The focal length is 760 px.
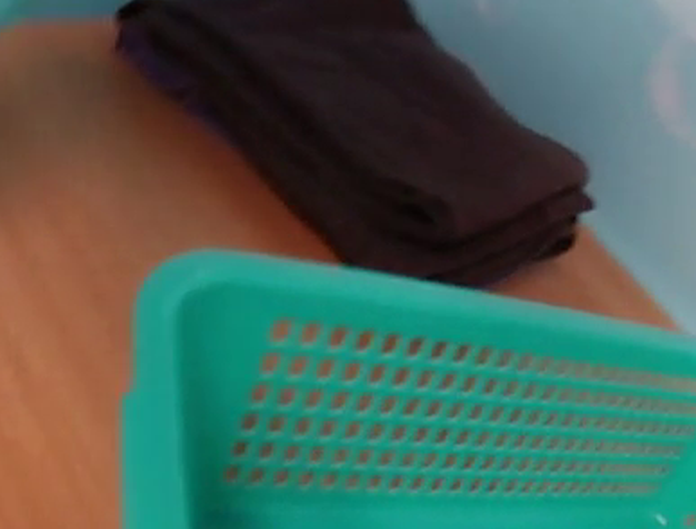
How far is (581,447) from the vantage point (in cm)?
33.9

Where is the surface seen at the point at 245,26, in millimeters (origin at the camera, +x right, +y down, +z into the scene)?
(-75, -185, 561)

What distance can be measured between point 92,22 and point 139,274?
306mm

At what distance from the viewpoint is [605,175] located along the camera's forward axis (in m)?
0.653

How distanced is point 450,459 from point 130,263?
0.617 ft

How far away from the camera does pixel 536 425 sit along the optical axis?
1.054ft

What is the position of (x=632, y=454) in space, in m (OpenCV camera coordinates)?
(0.146, 0.092, 0.355)

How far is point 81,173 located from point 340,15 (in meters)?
0.289

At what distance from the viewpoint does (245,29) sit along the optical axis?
546 mm

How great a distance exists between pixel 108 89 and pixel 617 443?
0.397m

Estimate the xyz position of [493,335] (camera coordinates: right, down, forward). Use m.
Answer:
(0.056, 0.026, 0.287)

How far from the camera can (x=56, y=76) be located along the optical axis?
49.5cm

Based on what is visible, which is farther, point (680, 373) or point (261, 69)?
point (261, 69)

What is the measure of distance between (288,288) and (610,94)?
0.493 metres

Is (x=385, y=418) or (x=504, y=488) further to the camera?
(x=504, y=488)

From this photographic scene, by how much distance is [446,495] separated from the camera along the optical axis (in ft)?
1.073

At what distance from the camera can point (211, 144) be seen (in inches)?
19.50

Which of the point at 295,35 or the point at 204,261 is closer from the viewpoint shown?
the point at 204,261

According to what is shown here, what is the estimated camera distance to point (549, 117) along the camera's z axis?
688 millimetres

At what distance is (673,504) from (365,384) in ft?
0.720

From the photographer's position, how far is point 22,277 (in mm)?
342

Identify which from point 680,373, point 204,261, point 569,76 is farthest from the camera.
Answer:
point 569,76

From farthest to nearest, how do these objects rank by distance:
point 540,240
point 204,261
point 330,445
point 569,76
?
point 569,76 > point 540,240 > point 330,445 > point 204,261
